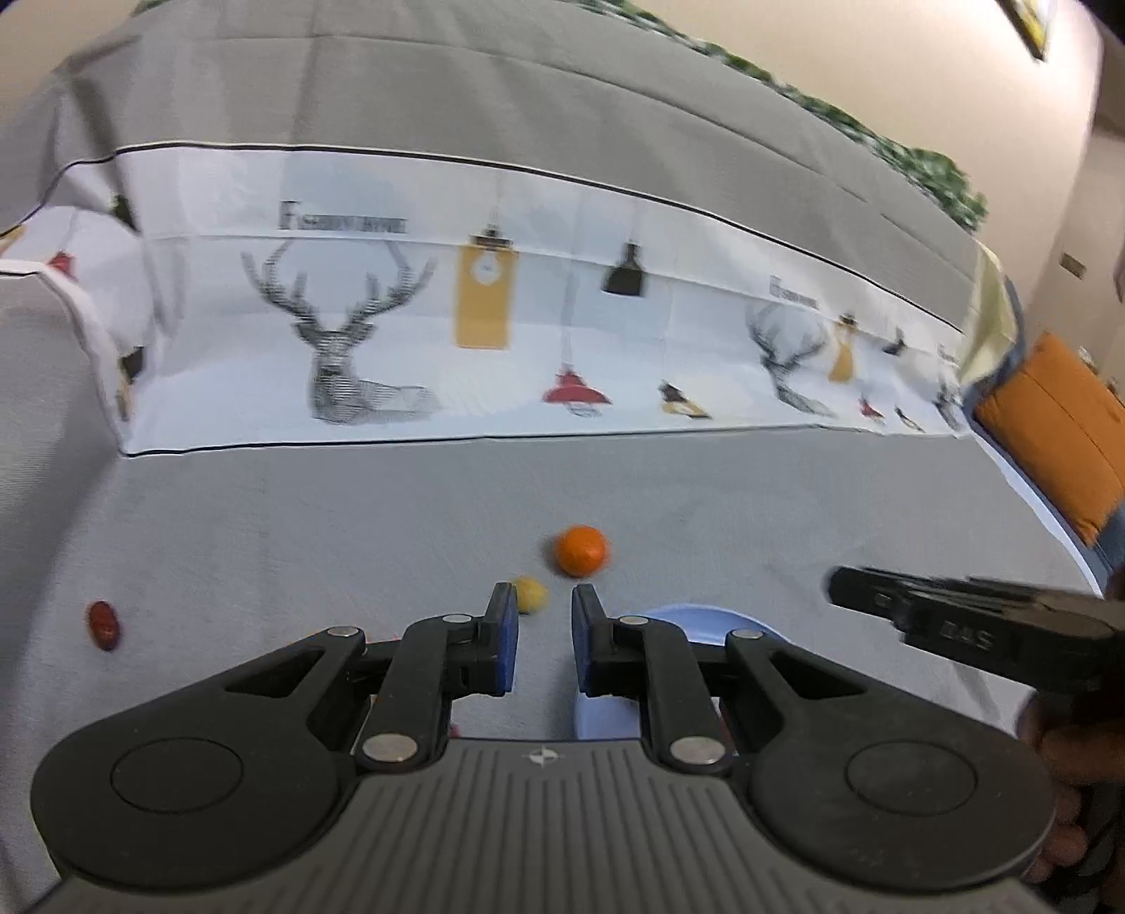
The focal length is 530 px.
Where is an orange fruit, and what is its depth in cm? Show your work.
Pixel: (580, 547)
Opposite edges: (559, 565), (603, 535)
Apparent span = sqrt((603 - 559)^2 + (565 - 535)^2) = 53 px
Physical span ≈ 4.0 cm
Depth = focal length * physical span / apparent span = 530 * 4.0 / 53 = 40.0 cm
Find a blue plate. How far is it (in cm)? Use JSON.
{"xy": [599, 718], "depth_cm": 28.5}
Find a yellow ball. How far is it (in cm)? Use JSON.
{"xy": [533, 595], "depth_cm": 34.8}
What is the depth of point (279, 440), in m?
0.404
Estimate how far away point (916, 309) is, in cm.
81.8
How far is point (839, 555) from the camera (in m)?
0.483
